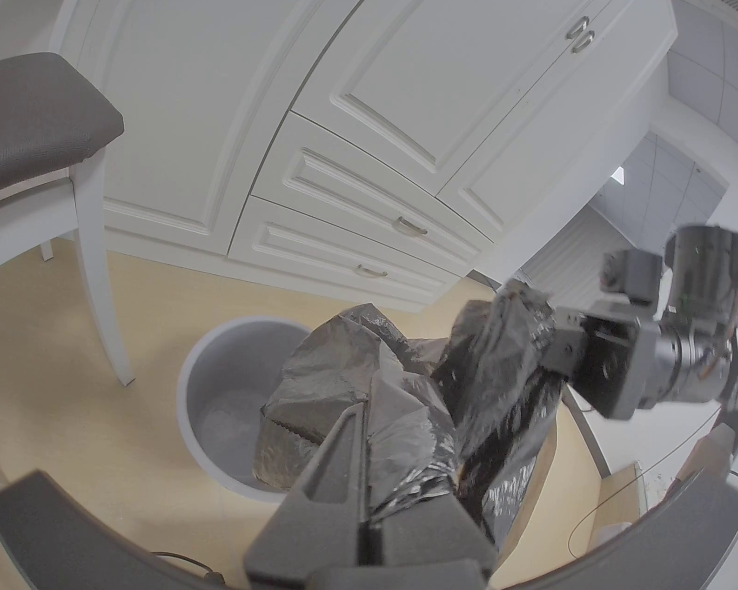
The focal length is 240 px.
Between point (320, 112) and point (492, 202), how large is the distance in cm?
55.3

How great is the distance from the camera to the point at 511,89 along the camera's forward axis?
1.254 ft

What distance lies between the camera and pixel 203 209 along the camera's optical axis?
0.422 metres

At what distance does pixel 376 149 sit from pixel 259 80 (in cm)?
25.5

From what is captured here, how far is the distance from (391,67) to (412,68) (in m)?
0.040

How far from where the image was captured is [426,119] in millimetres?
414

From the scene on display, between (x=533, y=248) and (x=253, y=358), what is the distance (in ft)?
8.478

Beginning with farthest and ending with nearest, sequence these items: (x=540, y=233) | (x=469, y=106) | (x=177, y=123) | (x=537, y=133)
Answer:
(x=540, y=233) → (x=537, y=133) → (x=469, y=106) → (x=177, y=123)

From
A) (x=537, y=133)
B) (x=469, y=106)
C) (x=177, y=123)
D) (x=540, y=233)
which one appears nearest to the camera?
(x=177, y=123)

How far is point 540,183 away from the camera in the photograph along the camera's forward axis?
0.640 metres

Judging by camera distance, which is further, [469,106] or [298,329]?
[469,106]

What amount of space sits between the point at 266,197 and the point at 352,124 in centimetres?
22.5

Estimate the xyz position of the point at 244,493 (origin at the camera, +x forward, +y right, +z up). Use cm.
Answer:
(16.7, -11.3, -18.4)

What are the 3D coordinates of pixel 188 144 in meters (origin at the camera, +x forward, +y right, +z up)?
(0.315, -0.320, 0.262)

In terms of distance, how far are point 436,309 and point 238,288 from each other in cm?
95.6

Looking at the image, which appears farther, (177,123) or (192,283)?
(192,283)

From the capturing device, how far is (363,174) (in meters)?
0.477

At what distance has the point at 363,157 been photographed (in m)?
0.448

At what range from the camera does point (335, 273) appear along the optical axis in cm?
69.8

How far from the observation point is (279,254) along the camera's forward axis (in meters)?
0.583

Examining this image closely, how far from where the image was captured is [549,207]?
1.668 m

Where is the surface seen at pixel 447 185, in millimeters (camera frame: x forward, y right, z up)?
(562, 202, 279)
